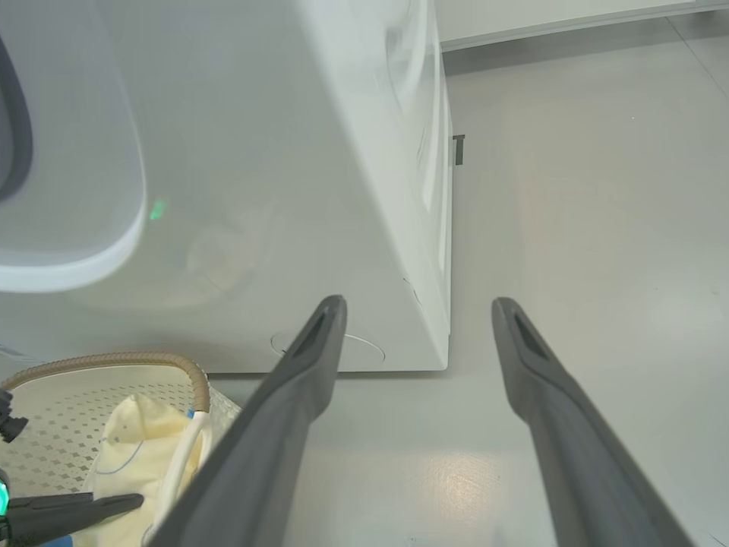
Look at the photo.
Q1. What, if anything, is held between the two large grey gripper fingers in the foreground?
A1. Nothing; they are open and empty.

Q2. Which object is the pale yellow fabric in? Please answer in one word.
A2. Basket

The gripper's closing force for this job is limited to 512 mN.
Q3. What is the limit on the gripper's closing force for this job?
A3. 512 mN

Q4. How far is the white washing machine at pixel <260, 153> to the basket at pixel <108, 360>? Round it.
A4. about 29 cm

Q5. In this image, is pixel <630, 118> over 90 cm away from the camera?
A5. no

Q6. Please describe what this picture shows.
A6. A wrist-camera view looks down past two grey gripper fingers at a white appliance with a rounded door on a pale, glossy floor, with a basket holding pale yellow fabric at the lower left.

